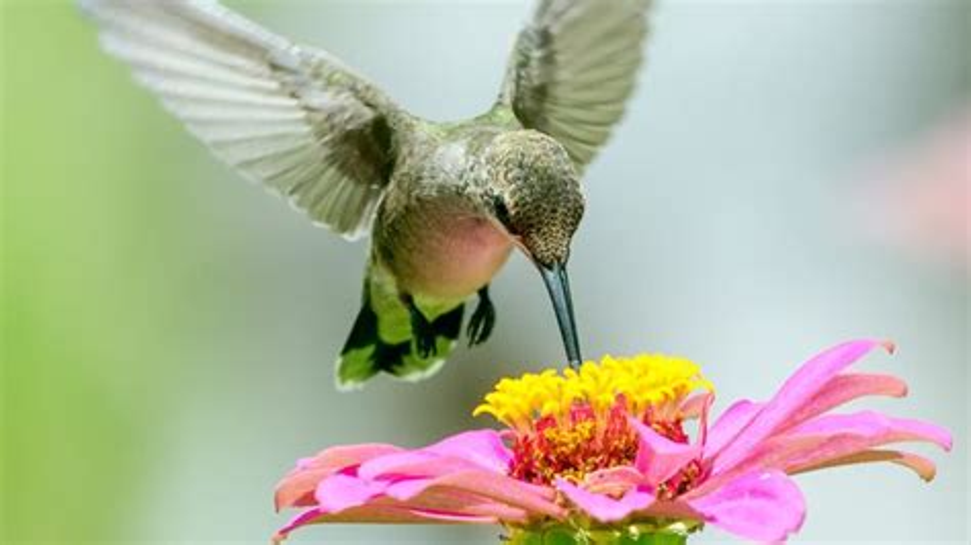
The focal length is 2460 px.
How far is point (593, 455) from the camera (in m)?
0.316
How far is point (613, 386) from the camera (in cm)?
31.7
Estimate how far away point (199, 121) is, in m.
0.401
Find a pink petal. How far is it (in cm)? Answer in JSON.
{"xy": [793, 398], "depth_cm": 29.6}
